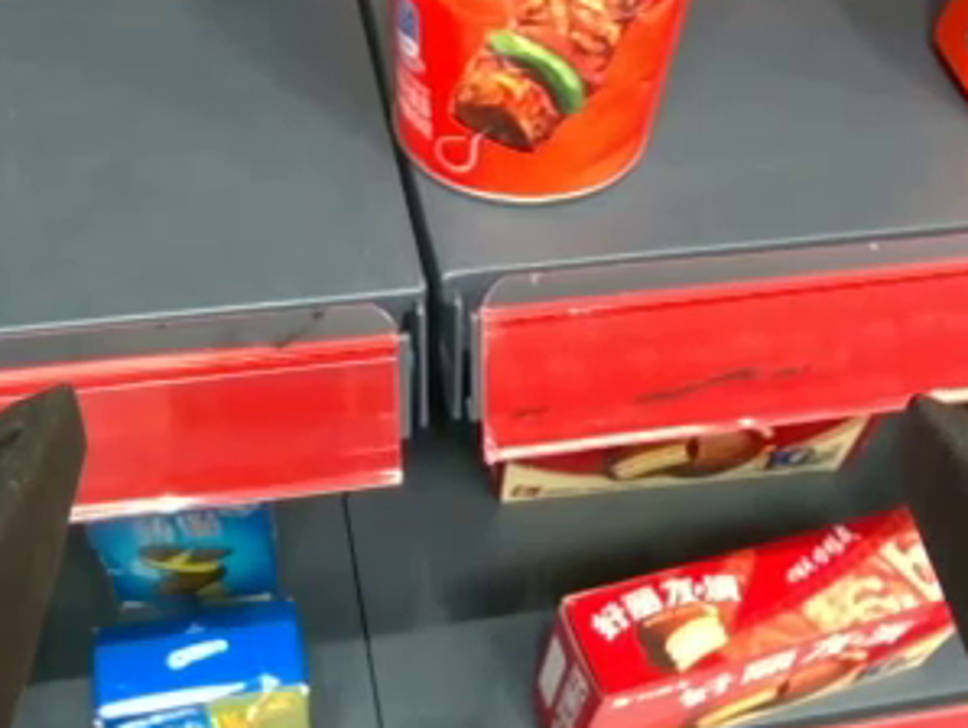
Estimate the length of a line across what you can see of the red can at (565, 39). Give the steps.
Actual size ~ 6.4 cm
Opposite edges: (391, 39), (677, 39)
Apparent size = 677 - 391 = 286 px
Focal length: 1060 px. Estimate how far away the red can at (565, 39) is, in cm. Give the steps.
Distance from the camera = focal length * actual size / apparent size = 1060 * 6.4 / 286 = 23.7 cm
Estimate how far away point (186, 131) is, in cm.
27.8
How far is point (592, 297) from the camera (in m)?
0.251
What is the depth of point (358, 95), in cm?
28.8
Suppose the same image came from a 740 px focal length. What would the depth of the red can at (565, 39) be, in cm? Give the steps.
Distance from the camera = focal length * actual size / apparent size = 740 * 6.4 / 286 = 16.6 cm
